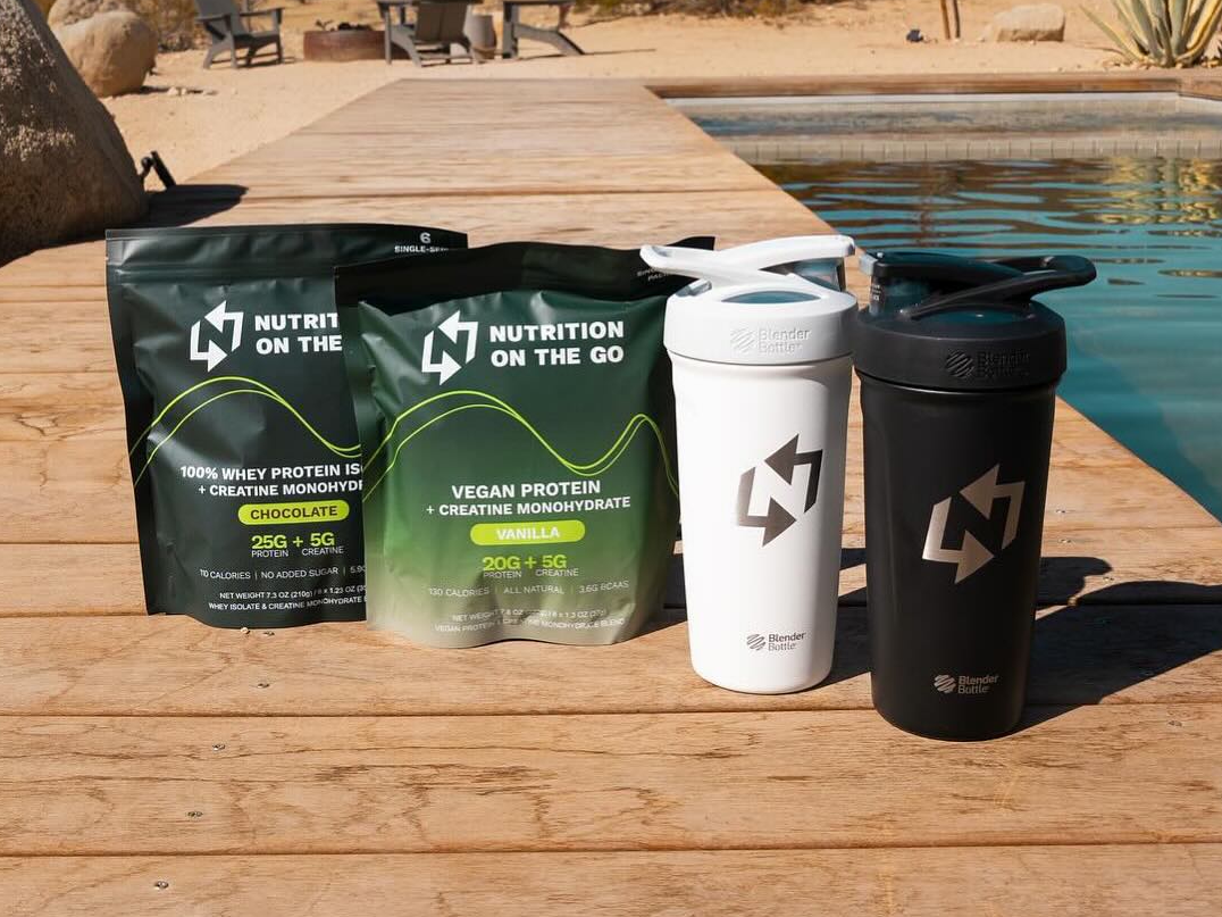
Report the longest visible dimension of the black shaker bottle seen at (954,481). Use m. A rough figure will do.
roughly 0.23 m
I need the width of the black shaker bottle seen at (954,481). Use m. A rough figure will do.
roughly 0.08 m
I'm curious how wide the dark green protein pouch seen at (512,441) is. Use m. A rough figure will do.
roughly 0.16 m
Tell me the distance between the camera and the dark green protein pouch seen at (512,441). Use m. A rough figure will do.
roughly 1.14 m
